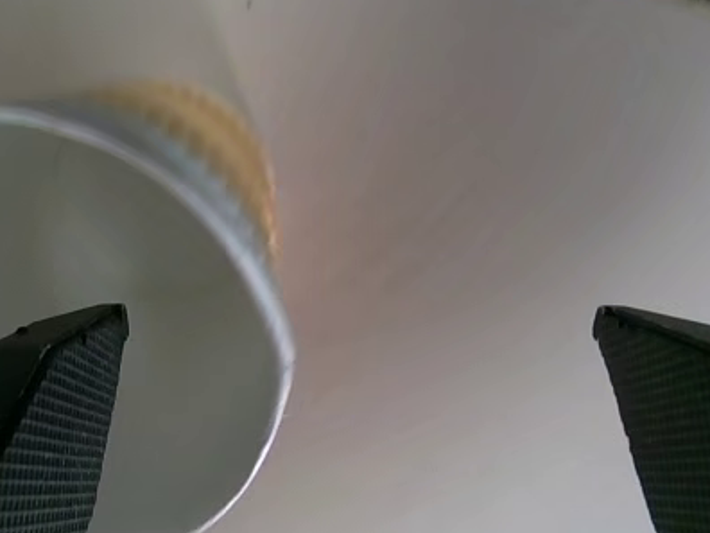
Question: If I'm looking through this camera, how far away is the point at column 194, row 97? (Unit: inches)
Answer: 6.5

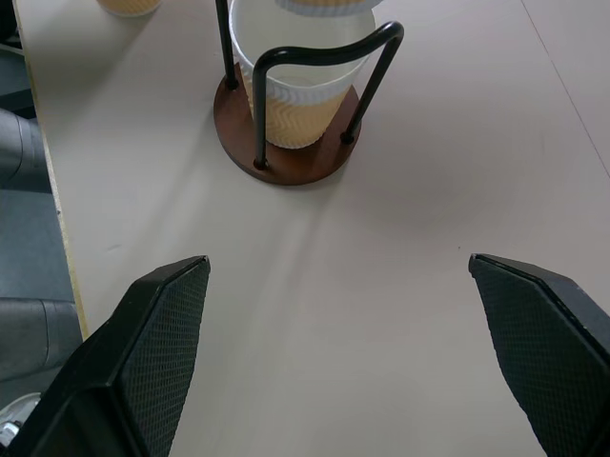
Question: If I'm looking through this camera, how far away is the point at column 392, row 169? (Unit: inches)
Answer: 10.7

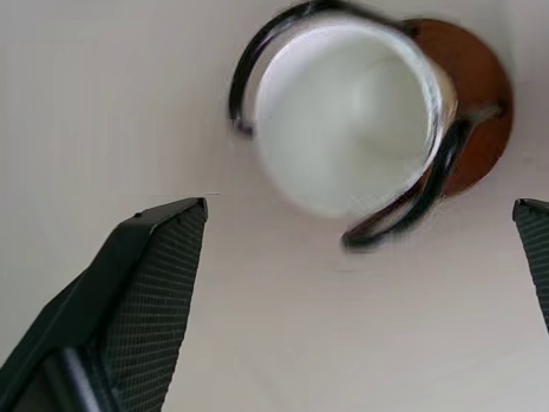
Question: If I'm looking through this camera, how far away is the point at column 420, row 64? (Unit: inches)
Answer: 5.9

